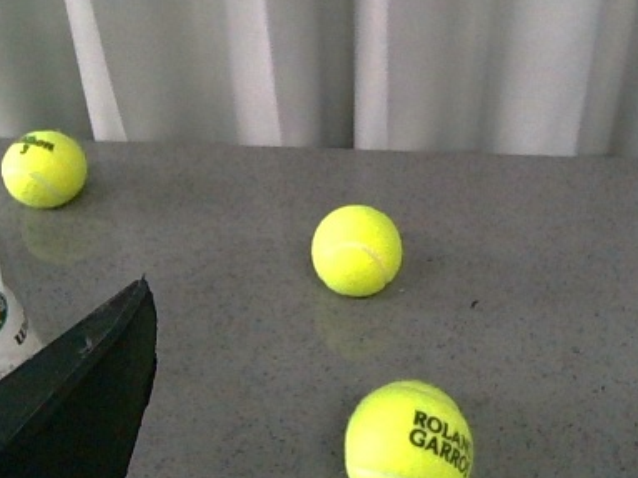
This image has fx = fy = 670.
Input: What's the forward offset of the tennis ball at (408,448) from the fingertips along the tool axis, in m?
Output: 0.137
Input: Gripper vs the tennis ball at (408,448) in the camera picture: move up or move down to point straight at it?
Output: down
